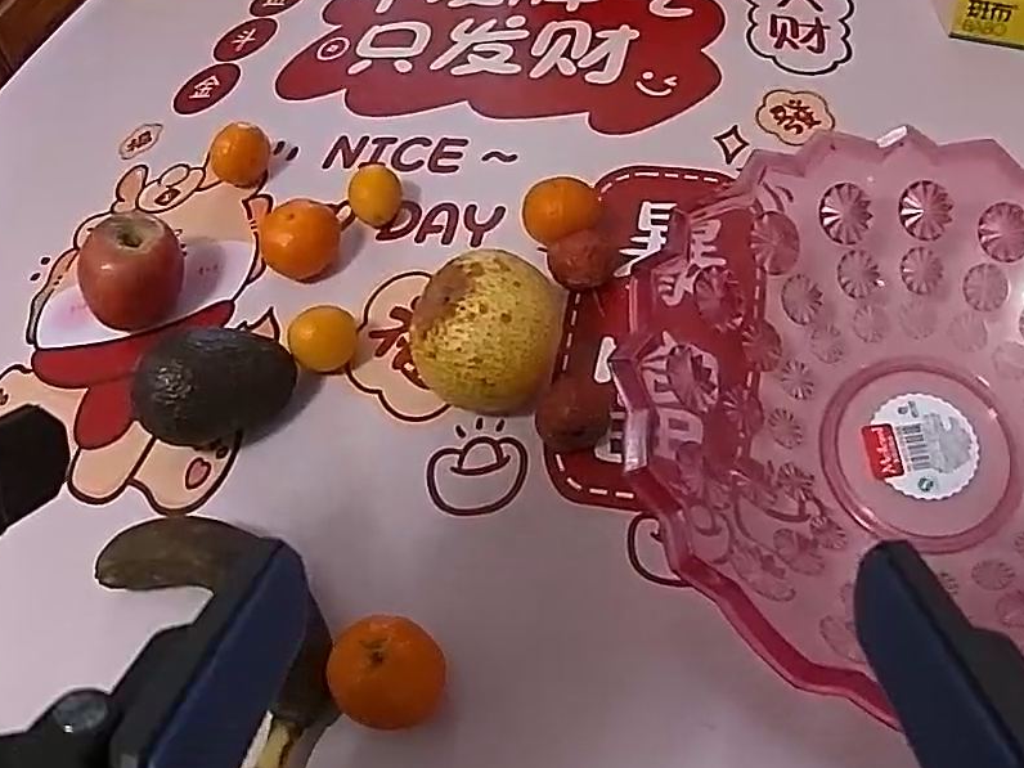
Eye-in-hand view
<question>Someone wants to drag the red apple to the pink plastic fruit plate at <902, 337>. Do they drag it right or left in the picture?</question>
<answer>right</answer>
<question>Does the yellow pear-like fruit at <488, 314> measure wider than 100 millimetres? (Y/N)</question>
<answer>N</answer>
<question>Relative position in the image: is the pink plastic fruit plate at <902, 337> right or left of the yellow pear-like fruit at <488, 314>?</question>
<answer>right</answer>
